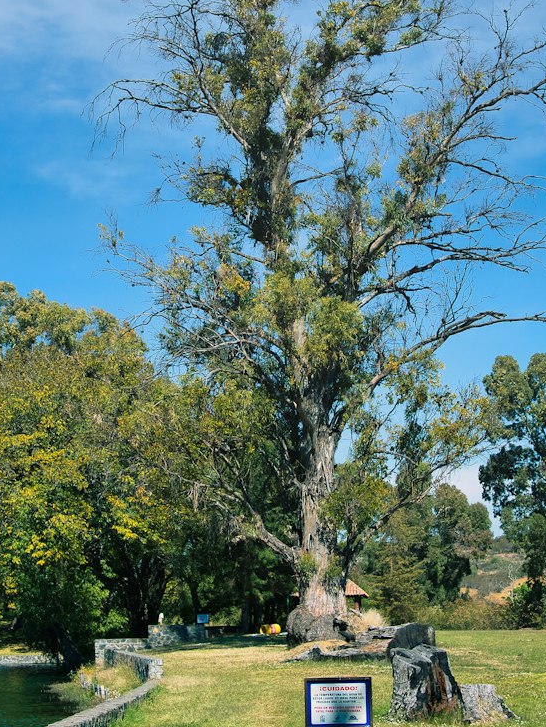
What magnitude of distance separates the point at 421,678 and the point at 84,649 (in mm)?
25392

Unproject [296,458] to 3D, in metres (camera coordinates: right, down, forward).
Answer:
(0.59, 2.33, 25.97)

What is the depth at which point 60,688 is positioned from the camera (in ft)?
83.0

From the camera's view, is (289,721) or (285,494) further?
(285,494)

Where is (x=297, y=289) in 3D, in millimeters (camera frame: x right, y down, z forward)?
(572, -1729, 24182)

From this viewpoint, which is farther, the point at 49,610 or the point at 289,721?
the point at 49,610

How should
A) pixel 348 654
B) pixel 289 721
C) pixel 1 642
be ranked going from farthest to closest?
pixel 1 642
pixel 348 654
pixel 289 721

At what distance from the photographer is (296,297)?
79.2 feet

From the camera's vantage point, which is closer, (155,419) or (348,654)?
(348,654)

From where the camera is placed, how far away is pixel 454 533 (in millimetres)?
51890

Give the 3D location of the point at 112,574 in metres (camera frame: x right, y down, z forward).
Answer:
(-5.37, 7.03, 35.64)

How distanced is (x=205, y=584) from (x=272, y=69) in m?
22.2

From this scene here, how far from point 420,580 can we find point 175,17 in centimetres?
3206

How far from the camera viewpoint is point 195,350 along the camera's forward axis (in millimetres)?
25256

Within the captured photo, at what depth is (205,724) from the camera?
12598mm

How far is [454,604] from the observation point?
4721 cm

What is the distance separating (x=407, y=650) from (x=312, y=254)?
15.3 meters

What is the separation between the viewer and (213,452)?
25832 millimetres

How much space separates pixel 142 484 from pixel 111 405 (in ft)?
15.6

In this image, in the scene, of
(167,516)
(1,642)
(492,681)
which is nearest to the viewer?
(492,681)

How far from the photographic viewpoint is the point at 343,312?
23.7 metres

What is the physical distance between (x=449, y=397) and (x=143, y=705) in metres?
12.1

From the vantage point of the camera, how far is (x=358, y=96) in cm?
2659
